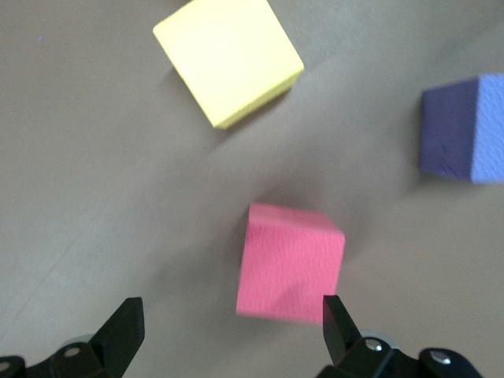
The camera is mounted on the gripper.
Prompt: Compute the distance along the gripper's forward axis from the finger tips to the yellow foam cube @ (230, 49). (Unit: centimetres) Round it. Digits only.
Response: 2

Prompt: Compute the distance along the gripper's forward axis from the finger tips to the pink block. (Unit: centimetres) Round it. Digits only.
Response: 3

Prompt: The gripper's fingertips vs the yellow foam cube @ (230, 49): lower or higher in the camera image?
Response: lower

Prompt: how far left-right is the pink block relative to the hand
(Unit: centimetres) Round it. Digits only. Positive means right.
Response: 4

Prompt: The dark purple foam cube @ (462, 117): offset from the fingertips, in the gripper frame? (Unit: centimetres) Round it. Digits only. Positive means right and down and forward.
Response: [13, -10, 2]

